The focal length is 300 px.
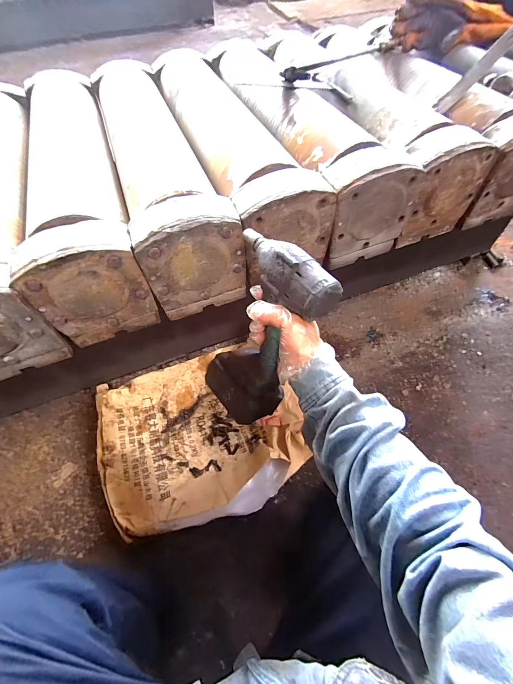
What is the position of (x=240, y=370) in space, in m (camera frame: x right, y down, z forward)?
(-0.023, 0.042, 0.445)

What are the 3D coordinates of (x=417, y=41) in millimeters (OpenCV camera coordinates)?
(407, -757, 766)

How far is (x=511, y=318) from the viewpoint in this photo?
3.663ft

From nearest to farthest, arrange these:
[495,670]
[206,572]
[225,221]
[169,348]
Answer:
1. [495,670]
2. [225,221]
3. [206,572]
4. [169,348]

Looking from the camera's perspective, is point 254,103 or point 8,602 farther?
point 254,103

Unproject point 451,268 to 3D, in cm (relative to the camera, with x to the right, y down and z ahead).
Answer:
(79.1, -29.9, 123.0)

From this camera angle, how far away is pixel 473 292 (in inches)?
45.67

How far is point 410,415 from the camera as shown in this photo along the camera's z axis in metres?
0.884

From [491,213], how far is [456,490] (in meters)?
0.642

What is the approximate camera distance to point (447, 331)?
1057mm

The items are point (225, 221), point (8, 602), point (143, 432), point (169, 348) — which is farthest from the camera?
point (169, 348)

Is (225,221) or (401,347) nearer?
(225,221)

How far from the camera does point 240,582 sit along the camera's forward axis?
26.92 inches

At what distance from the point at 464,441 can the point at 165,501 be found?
82.7 centimetres

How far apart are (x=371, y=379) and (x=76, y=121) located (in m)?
1.032

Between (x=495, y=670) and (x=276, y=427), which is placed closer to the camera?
(x=495, y=670)

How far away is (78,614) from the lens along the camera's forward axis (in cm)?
34.7

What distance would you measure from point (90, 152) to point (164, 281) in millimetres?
390

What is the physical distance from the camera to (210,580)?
0.688 m

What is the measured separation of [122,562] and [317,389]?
0.673 m

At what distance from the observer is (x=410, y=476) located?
29.8cm

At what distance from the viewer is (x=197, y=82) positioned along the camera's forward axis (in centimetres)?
73.7

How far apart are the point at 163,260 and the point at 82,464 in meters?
0.675
